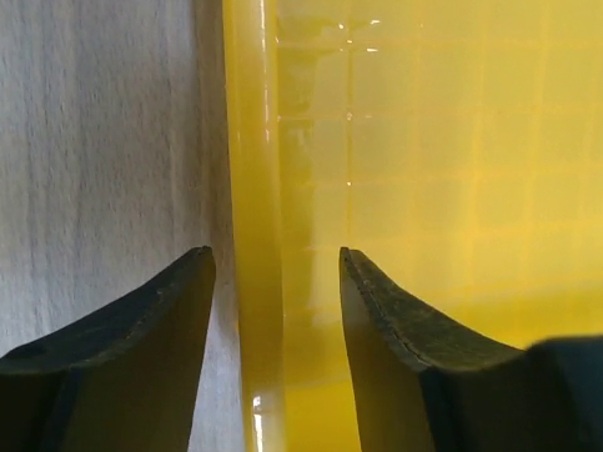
Prompt: If I drew a straight line from pixel (170, 50) to pixel (500, 30), how long would it be (mm)?
Response: Approx. 127 mm

Prompt: From this vantage point, how far off is pixel (500, 30) (mm)?
Response: Approx. 189 mm

Prompt: How far away does pixel (144, 262) sit from the point where this was shot (mm)?
Response: Approx. 178 mm

